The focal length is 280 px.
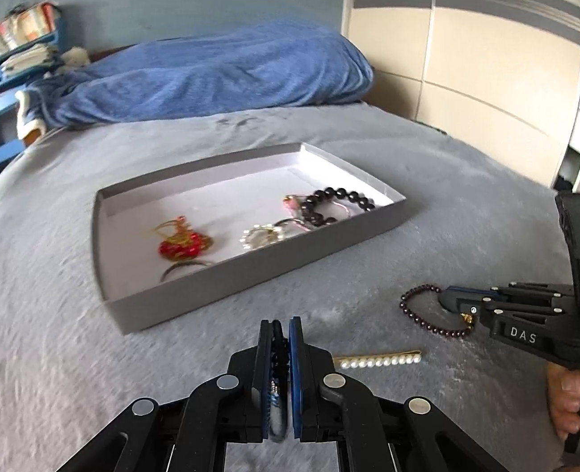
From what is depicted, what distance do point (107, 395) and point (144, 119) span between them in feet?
2.944

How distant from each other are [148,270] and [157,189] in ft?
0.425

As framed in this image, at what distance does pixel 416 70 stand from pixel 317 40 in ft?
2.495

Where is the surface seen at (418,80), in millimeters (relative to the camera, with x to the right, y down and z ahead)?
(761, -937, 1316)

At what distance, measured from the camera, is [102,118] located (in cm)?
71.1

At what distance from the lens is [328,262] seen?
0.235 m

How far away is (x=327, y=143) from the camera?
541 millimetres

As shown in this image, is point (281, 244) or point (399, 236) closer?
point (281, 244)

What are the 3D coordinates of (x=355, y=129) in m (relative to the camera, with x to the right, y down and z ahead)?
(0.170, -0.280, 0.673)

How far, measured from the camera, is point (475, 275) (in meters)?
0.233

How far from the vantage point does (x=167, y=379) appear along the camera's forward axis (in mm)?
138

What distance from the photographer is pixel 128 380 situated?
0.432 feet

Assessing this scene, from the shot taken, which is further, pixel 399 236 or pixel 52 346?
pixel 399 236

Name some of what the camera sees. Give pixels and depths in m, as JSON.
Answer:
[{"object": "red-and-gold ornament", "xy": [184, 244], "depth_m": 0.229}]

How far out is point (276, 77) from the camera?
2.989ft

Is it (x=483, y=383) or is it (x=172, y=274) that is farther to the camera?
(x=172, y=274)

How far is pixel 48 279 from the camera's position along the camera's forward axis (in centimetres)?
18.8

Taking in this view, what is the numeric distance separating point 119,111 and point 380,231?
0.912 metres
